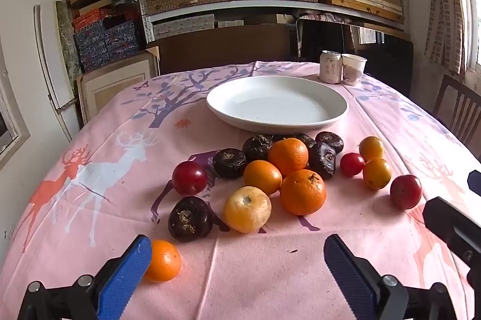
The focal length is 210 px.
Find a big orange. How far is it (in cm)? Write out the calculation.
Pixel: (303, 193)
Opposite edges: (280, 198), (325, 186)
Apparent size = √((325 − 280)² + (198 − 186)²) = 47 px
Actual size ≈ 4.4 cm
Depth = focal length × actual size / apparent size = 210 × 4.4 / 47 = 19.7 cm
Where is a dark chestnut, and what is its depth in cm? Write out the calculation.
Pixel: (191, 216)
Opposite edges: (168, 226), (211, 211)
Apparent size = √((211 − 168)² + (226 − 211)²) = 46 px
Actual size ≈ 4.3 cm
Depth = focal length × actual size / apparent size = 210 × 4.3 / 46 = 19.6 cm
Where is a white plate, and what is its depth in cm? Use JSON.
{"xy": [260, 104], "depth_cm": 38.9}
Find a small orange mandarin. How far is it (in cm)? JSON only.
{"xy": [165, 266], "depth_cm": 14.6}
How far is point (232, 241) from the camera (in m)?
0.185
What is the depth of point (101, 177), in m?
0.268
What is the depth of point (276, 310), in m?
0.130
